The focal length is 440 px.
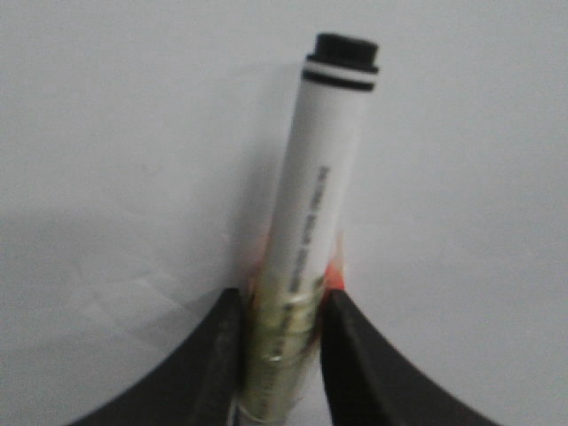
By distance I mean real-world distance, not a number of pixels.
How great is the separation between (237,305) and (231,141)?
0.138 feet

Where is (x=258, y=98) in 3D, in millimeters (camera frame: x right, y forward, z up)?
(-7, 112, 25)

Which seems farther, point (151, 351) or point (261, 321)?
point (151, 351)

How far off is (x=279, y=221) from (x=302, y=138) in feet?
0.07

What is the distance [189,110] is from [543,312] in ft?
0.48

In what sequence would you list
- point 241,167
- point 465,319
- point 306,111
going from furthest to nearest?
point 465,319 → point 241,167 → point 306,111

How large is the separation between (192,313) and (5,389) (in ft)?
0.17

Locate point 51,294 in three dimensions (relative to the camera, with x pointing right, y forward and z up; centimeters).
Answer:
(-6.1, 11.5, -2.6)

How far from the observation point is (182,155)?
0.11 meters

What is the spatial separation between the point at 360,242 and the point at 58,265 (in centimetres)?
8.2

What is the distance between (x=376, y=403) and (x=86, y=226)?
0.270 ft

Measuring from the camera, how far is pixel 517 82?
4.98 inches

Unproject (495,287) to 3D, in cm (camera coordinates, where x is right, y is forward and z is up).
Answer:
(7.3, 15.2, -3.2)

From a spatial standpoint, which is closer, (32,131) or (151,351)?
(32,131)

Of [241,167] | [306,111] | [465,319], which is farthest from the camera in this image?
[465,319]

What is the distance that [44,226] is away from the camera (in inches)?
4.29

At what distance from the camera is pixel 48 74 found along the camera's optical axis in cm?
9.8

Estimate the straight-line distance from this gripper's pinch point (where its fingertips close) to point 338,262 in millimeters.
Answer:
24

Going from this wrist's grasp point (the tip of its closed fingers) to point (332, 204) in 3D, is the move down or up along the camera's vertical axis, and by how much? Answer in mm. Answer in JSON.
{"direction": "up", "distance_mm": 31}

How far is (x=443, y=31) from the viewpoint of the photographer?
0.12 m

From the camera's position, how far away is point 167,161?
11.1 cm

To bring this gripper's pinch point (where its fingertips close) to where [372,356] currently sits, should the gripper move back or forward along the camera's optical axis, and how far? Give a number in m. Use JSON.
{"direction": "back", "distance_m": 0.035}

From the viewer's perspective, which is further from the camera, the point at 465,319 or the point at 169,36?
the point at 465,319

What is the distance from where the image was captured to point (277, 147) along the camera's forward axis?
118 mm

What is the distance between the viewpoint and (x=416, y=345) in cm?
15.4

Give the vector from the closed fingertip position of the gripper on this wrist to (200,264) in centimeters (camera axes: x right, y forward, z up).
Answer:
(-2.4, 0.9, 1.3)

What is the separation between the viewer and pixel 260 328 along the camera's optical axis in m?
0.10
